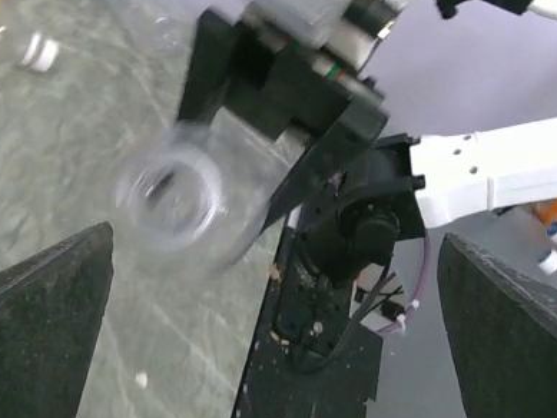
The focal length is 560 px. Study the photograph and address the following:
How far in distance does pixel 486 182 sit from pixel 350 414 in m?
0.223

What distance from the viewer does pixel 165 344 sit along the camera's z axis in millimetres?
432

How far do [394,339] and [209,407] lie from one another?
208 millimetres

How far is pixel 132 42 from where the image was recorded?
0.593m

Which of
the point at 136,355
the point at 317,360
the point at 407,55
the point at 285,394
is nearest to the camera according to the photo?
the point at 136,355

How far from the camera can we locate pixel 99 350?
0.405 metres

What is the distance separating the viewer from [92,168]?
48.2 cm

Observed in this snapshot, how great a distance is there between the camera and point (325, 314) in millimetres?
513

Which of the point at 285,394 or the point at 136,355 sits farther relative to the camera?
the point at 285,394

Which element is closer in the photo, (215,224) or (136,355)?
(215,224)

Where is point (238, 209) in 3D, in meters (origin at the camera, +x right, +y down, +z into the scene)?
(-0.014, 0.000, 0.204)

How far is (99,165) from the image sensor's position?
487 millimetres

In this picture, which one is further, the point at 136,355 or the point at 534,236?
the point at 534,236

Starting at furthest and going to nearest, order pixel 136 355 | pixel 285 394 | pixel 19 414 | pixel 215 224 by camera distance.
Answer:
1. pixel 285 394
2. pixel 136 355
3. pixel 215 224
4. pixel 19 414

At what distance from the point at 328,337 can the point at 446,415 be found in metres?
0.142

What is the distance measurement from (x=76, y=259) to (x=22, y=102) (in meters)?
0.407

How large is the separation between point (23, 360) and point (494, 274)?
0.298 feet

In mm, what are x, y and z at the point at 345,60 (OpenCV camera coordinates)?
(32, -69, 259)

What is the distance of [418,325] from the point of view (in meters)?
0.580

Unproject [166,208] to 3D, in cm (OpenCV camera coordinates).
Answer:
(-3.6, 0.0, 18.4)

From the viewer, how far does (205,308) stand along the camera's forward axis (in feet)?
1.529

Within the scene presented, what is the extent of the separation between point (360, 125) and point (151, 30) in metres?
0.433

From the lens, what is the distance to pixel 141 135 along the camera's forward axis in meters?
0.529
